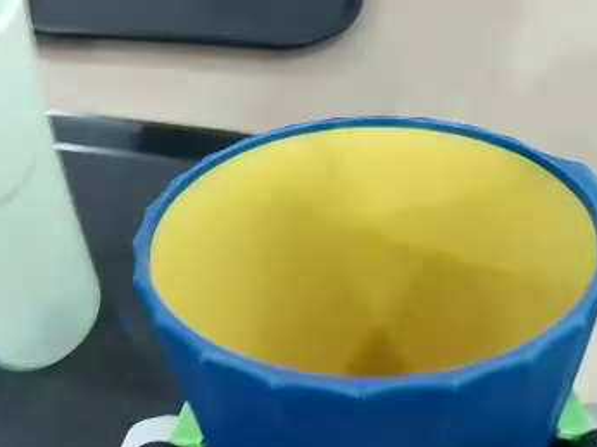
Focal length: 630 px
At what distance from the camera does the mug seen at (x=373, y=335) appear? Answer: In this image, the depth of the mug seen at (x=373, y=335) is roughly 14.6 centimeters.
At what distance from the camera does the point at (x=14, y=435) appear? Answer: In this image, the depth of the point at (x=14, y=435) is roughly 23.9 centimeters.
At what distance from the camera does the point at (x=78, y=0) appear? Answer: In this image, the depth of the point at (x=78, y=0) is roughly 43.5 centimeters.
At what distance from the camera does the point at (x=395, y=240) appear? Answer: In this image, the depth of the point at (x=395, y=240) is roughly 13.4 centimeters.
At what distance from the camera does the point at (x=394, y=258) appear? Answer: In this image, the depth of the point at (x=394, y=258) is roughly 13.6 centimeters.
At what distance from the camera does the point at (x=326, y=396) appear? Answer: In this image, the depth of the point at (x=326, y=396) is roughly 7.1 centimeters.
